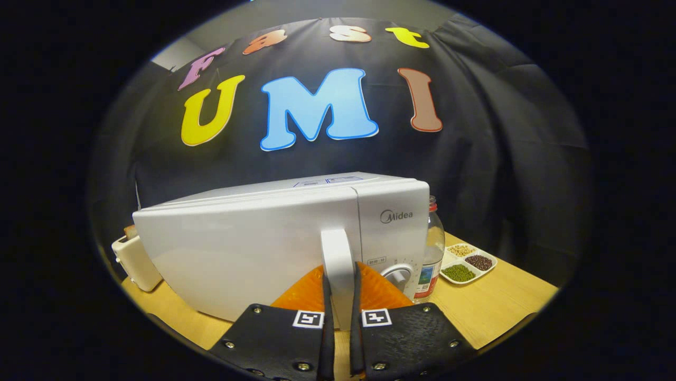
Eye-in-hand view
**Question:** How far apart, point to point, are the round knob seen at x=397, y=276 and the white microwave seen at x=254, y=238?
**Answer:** 0.140 meters

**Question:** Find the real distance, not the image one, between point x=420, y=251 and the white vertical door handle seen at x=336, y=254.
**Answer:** 0.098 meters

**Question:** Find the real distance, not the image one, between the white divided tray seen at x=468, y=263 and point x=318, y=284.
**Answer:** 0.370 meters

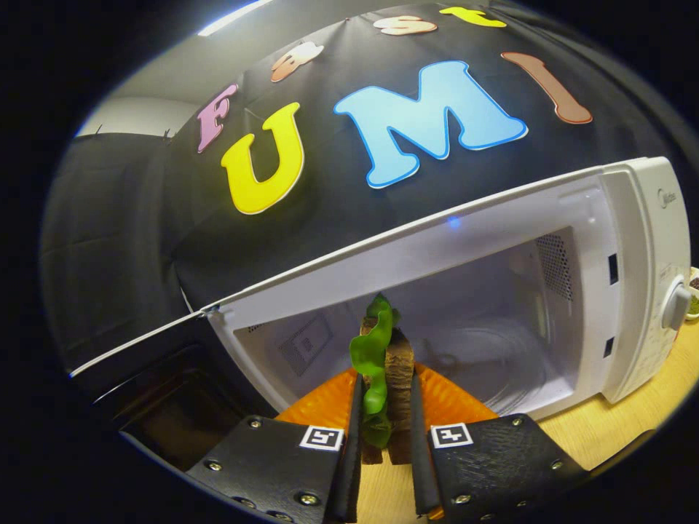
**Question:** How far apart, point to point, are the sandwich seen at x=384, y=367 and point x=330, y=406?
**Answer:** 0.039 meters

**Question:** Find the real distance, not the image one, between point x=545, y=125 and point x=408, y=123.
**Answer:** 0.297 meters

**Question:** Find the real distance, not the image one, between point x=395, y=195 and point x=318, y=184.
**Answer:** 0.172 meters

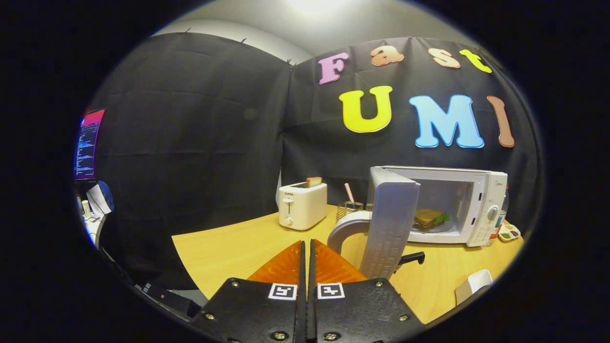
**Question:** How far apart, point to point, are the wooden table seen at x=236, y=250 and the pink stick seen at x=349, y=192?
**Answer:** 0.455 meters

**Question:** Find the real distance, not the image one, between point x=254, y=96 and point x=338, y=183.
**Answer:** 0.835 meters

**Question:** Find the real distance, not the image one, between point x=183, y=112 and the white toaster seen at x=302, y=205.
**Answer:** 0.822 meters

